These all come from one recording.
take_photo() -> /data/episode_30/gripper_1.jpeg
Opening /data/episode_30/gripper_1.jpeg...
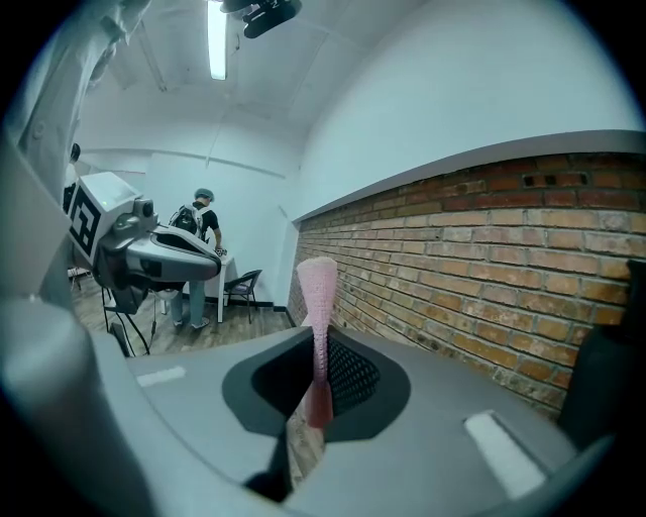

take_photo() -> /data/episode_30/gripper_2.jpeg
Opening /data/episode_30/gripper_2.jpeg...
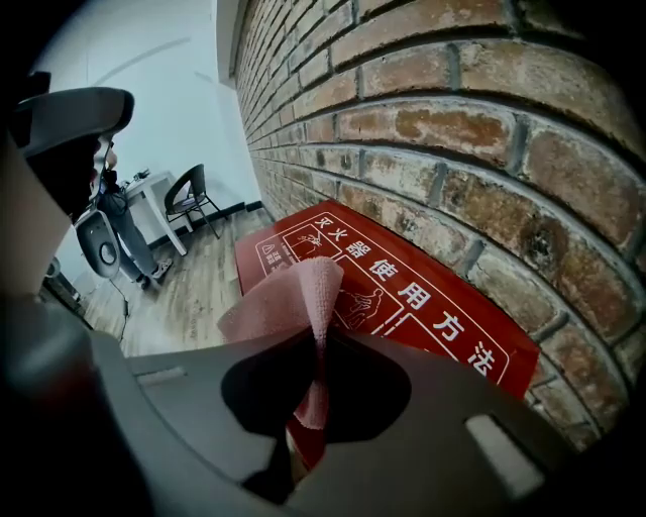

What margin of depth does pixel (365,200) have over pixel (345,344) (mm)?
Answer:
Approximately 156mm
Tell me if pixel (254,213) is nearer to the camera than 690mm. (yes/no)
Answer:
No
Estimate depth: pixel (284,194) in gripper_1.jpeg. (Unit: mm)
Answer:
Approximately 2291mm
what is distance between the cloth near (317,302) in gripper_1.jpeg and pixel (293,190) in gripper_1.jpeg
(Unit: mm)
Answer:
Approximately 2517mm
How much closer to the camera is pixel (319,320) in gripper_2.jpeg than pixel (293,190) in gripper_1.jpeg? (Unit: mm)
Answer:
2242mm
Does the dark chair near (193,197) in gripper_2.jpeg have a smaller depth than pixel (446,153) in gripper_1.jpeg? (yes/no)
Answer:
No
